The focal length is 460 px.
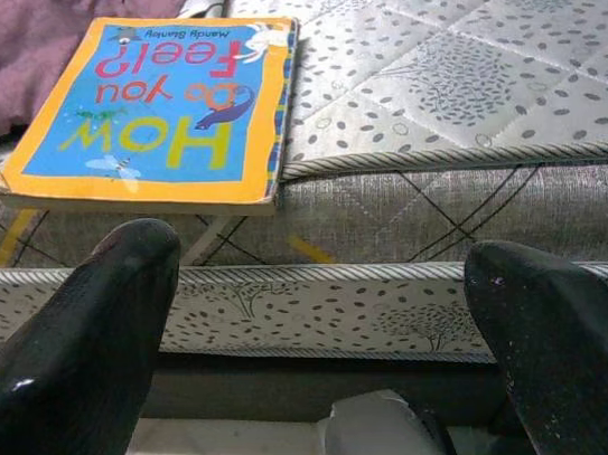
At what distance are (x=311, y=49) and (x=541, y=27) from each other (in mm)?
163

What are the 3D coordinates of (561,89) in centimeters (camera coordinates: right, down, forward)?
(15.5, -8.3, 27.7)

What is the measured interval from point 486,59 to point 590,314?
284 millimetres

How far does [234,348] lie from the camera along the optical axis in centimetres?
39.4

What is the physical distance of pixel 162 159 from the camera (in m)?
0.263

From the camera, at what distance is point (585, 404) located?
63 millimetres

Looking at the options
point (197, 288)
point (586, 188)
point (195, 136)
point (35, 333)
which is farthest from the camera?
point (197, 288)

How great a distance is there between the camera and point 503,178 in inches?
9.81

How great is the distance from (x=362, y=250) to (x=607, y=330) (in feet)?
0.706

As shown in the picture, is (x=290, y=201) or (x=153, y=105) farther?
(x=153, y=105)

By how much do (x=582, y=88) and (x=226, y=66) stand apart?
8.89 inches

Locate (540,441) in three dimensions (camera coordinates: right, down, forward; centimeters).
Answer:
(3.7, 3.4, 7.3)

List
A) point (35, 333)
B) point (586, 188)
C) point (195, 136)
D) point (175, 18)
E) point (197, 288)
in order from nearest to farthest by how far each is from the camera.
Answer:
point (35, 333)
point (586, 188)
point (195, 136)
point (197, 288)
point (175, 18)

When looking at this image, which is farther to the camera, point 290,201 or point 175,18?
point 175,18

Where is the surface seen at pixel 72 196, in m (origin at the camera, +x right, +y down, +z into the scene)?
(-0.129, -0.017, 0.249)

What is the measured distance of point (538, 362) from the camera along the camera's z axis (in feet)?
0.240

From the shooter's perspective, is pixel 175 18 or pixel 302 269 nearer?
pixel 302 269

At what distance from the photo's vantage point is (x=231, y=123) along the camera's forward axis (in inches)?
11.00

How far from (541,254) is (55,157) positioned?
0.269 meters

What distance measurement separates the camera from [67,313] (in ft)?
0.205

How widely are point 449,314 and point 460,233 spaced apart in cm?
7.9

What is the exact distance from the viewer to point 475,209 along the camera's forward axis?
254mm

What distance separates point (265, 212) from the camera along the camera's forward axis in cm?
24.9
